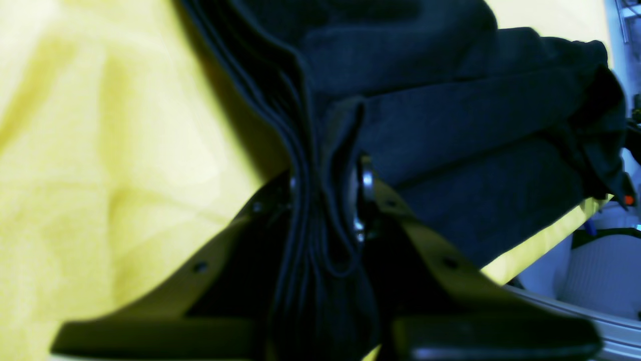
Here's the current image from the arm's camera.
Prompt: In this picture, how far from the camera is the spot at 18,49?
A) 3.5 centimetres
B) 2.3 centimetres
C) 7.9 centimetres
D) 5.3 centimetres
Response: C) 7.9 centimetres

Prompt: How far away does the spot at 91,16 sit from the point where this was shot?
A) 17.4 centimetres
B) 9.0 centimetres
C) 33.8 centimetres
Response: B) 9.0 centimetres

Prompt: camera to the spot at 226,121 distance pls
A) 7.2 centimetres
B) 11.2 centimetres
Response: B) 11.2 centimetres

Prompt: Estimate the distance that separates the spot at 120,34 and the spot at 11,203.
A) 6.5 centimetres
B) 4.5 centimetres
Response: A) 6.5 centimetres

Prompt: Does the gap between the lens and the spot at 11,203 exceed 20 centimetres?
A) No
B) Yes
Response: A) No

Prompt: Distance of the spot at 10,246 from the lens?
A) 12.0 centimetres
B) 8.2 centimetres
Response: B) 8.2 centimetres

